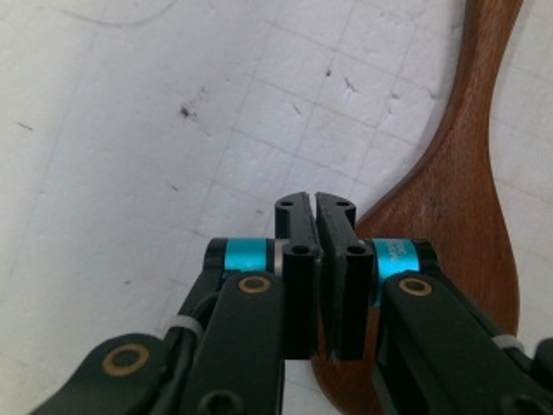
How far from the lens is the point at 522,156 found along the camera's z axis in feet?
0.449

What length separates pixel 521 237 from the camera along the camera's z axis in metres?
0.139

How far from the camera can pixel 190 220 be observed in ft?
0.448

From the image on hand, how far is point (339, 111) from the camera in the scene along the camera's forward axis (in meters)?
0.134

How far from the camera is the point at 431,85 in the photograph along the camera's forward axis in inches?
5.28

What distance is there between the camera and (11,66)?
0.131m

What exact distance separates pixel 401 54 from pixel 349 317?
0.102 meters

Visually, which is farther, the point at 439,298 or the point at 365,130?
the point at 365,130

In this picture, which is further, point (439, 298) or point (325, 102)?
point (325, 102)

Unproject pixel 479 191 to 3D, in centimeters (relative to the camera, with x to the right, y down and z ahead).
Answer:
(7.0, -0.6, 12.9)

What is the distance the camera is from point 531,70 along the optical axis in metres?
0.134

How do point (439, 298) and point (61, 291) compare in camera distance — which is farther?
point (61, 291)

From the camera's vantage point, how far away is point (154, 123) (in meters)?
0.133

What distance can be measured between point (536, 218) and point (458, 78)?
0.060 meters

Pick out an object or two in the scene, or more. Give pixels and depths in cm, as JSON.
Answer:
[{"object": "spoon", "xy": [462, 215], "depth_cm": 12.9}]

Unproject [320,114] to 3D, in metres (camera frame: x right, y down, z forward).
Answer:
(0.016, -0.033, 0.134)

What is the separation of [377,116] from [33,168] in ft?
0.410

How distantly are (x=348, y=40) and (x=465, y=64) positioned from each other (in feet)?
0.134
